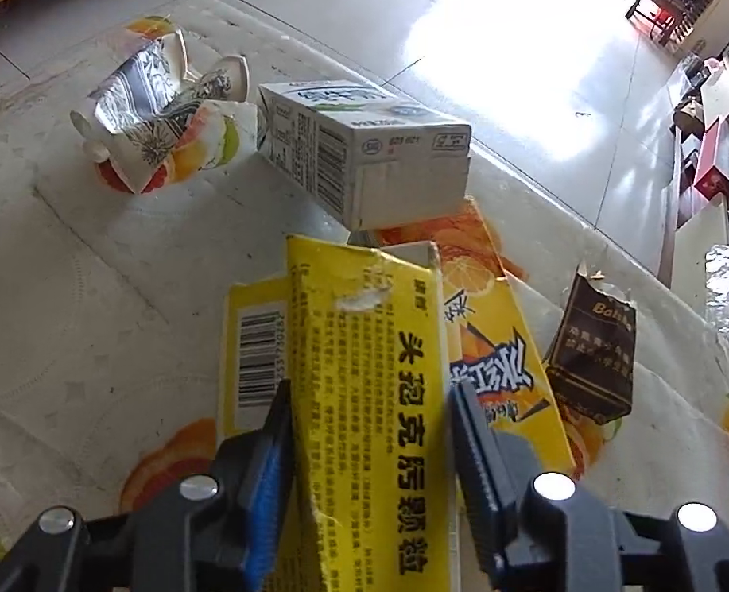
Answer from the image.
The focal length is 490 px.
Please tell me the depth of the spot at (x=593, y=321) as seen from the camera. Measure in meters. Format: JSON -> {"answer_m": 0.221}
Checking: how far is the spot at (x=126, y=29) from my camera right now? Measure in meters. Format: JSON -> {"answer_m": 0.270}
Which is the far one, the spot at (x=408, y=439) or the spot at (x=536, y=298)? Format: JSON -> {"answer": "spot at (x=536, y=298)"}
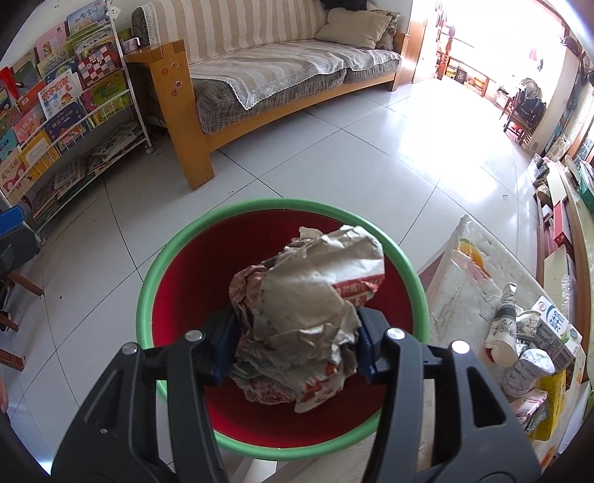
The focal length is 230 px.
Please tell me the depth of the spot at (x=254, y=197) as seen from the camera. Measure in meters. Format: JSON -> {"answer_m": 0.854}
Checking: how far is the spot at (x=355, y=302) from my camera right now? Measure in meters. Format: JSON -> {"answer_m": 0.099}
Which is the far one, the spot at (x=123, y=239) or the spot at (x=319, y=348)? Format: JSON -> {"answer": "spot at (x=123, y=239)"}
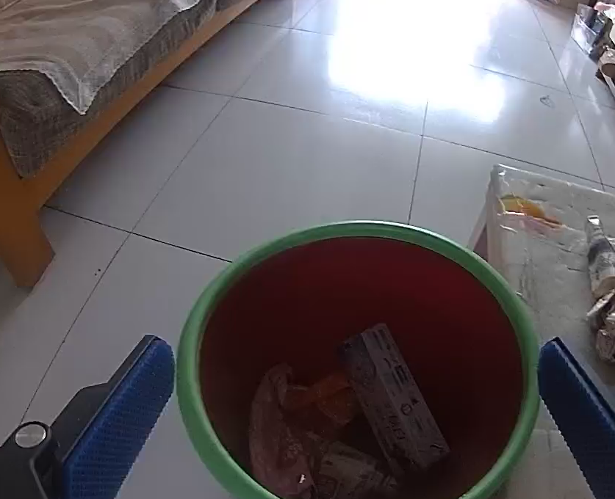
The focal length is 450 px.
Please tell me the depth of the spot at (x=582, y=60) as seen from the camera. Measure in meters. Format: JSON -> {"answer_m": 1.815}
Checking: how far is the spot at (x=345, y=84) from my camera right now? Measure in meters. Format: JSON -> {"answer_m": 1.426}
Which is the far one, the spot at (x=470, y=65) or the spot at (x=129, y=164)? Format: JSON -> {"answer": "spot at (x=470, y=65)"}
